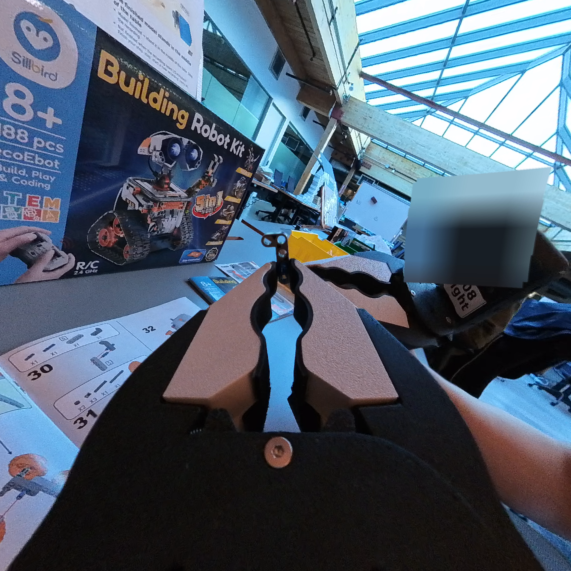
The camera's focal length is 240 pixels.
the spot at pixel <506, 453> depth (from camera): 10 inches
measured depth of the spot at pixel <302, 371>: 3 inches
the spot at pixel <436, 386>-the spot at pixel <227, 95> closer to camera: The spot at pixel <436, 386>
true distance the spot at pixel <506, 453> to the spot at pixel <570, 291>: 274 inches
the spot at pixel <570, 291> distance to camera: 185 inches
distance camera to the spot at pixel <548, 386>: 158 inches
